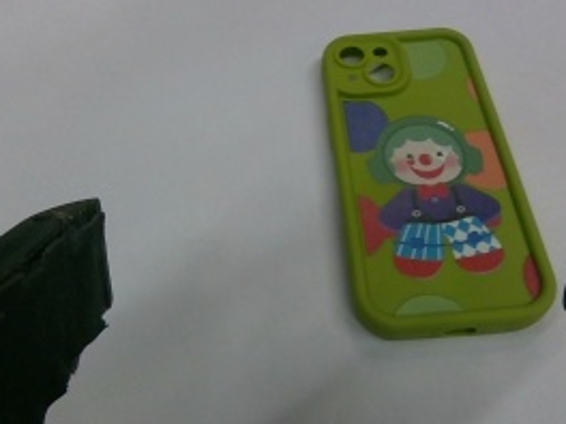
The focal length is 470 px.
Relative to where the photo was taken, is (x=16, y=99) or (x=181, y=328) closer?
(x=181, y=328)

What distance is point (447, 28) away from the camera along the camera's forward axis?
0.233 metres

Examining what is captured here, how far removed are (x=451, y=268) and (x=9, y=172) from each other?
0.206 metres

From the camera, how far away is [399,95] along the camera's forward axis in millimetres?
218

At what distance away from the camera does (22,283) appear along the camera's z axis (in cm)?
6.6

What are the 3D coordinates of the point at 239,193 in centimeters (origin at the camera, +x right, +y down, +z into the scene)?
(-2.0, -0.8, 21.2)

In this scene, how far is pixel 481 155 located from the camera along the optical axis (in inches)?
7.86

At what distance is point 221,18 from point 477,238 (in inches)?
7.33

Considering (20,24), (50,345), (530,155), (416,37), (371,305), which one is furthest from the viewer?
(20,24)

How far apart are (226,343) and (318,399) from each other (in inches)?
1.59

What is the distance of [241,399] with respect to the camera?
0.171 metres

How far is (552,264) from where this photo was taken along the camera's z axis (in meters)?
0.174

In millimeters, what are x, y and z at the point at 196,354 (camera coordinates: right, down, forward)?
(-33, 54, 180)

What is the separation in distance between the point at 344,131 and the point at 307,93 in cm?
3.9

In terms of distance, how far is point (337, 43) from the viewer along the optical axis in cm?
23.2

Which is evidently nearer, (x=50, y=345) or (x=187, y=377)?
(x=50, y=345)

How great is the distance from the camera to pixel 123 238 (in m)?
0.205

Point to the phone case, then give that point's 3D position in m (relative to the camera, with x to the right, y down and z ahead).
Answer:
(434,178), at (0.064, -0.014, 0.196)
